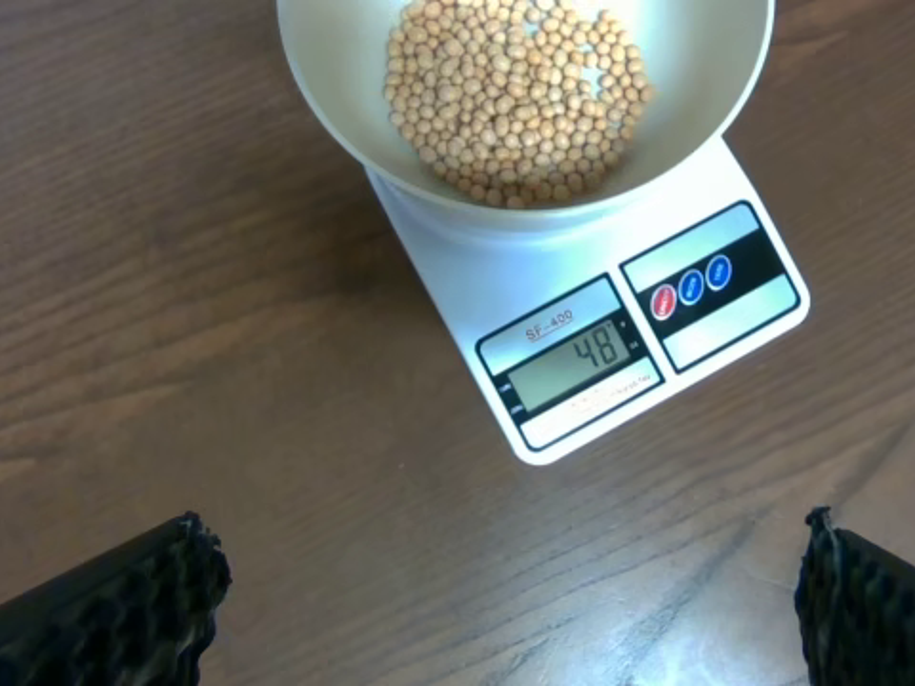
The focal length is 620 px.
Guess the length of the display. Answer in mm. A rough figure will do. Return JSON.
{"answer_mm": 51}
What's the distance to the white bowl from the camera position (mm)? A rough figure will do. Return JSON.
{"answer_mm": 239}
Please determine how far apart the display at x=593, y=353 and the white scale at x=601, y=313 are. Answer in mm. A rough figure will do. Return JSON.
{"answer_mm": 18}
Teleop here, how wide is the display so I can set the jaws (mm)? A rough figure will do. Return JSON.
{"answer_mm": 20}
